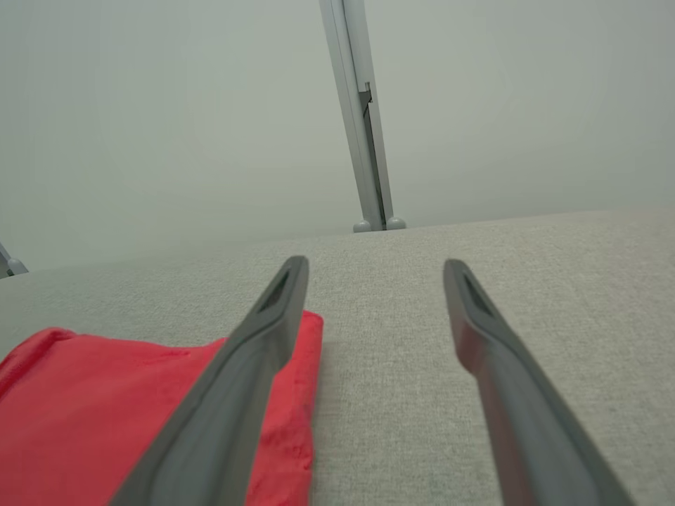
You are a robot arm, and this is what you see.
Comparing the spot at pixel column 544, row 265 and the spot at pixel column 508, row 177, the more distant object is the spot at pixel column 508, row 177.
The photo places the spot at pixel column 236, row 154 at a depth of 68.7 centimetres.
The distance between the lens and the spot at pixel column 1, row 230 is 93.9 centimetres.
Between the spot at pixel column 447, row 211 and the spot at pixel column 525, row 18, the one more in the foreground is the spot at pixel column 525, row 18.
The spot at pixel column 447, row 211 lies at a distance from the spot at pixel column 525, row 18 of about 33.4 centimetres.
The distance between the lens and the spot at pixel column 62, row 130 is 74.1 centimetres.
